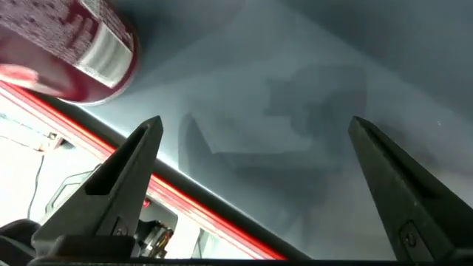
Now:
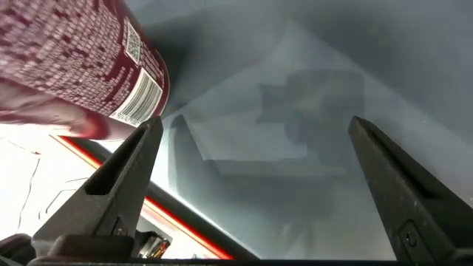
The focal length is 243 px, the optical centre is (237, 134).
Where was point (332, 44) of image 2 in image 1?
[303, 10]
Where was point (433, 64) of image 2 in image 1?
[400, 26]
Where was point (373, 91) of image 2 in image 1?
[342, 53]
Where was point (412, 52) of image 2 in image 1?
[379, 15]
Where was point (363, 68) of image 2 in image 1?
[332, 31]
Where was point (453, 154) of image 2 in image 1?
[418, 110]
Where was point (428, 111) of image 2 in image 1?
[394, 70]
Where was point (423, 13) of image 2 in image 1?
out of view
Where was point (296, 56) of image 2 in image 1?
[269, 22]
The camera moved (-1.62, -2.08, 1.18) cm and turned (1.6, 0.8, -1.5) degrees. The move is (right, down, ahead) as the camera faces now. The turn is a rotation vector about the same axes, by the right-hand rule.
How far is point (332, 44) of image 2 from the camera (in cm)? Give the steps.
Same point in image 1: (303, 10)
Lens distortion: small
Without the rotation = (303, 10) rotated by (-1.6, -0.8, 1.5) degrees = (302, 21)
Disparity in x = 302 - 332 = -30 px
Pixels from centre = 302 - 237 = 65 px
Depth = (focal length · move right - pixels from centre · move ahead) / disparity = (243 · (-1.62) - 65 · 1.18) / (-30) = (-393.66 - 76.7) / (-30) = -470.36 / (-30) = 15.7 cm
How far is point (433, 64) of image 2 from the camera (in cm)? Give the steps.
Same point in image 1: (400, 26)
Lens distortion: small
Without the rotation = (400, 26) rotated by (-1.6, -0.8, 1.5) degrees = (396, 39)
Disparity in x = 396 - 433 = -37 px
Pixels from centre = 396 - 237 = 159 px
Depth = (focal length · move right - pixels from centre · move ahead) / disparity = (243 · (-1.62) - 159 · 1.18) / (-37) = (-393.66 - 187.62) / (-37) = -581.28 / (-37) = 15.7 cm
